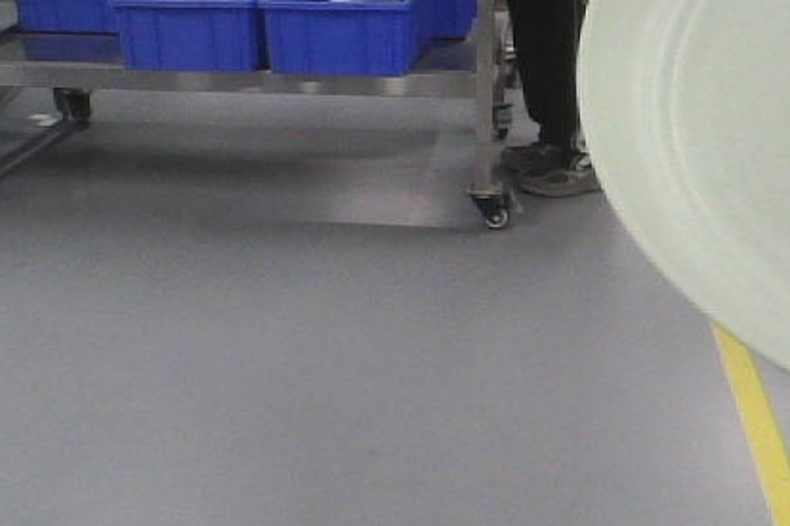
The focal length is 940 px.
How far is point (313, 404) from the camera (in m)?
1.692
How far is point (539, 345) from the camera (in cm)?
185.1
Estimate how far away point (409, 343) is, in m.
1.879
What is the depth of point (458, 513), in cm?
141.3
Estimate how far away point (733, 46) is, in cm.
27.9
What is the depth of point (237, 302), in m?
2.052
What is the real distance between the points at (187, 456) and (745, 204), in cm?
142.0
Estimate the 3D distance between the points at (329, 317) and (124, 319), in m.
0.422
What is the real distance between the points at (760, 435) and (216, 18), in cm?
146.4
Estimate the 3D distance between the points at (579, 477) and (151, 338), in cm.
91.1
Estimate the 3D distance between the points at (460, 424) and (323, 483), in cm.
26.9
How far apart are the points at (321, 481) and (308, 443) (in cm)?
11.3
